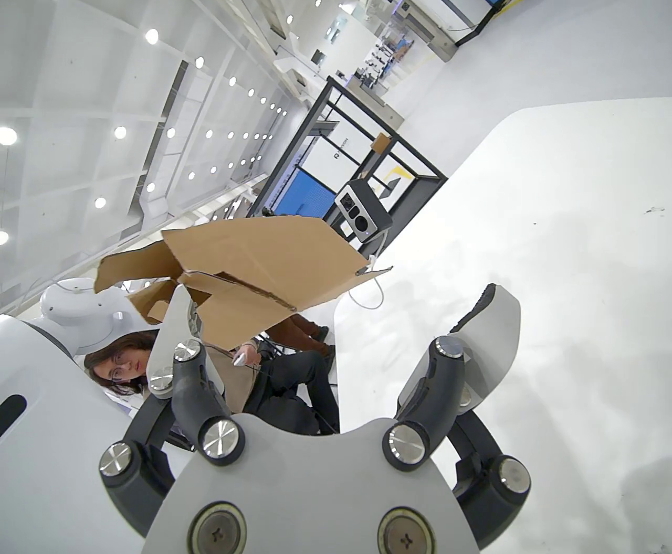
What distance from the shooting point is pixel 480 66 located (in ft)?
7.19

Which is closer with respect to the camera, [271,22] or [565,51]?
[565,51]

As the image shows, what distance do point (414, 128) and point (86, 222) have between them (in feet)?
16.46

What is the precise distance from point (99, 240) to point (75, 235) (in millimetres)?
537

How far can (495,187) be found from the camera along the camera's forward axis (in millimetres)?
383

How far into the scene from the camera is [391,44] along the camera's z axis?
4011mm

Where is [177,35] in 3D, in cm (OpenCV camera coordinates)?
(-202.7, -347.3, 343.5)

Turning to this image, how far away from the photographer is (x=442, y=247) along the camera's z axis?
0.43 meters

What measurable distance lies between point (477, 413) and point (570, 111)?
426 mm

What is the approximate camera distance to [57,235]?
3.50 m

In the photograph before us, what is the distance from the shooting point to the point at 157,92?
373.6 cm

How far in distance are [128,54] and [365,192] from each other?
451.6 cm

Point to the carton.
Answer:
(252,262)

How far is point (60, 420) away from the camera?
0.29 meters

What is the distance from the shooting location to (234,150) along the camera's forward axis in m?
5.87

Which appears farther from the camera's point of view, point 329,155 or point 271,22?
point 271,22

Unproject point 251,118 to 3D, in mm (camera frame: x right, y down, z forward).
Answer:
(-1527, -3509, 5655)
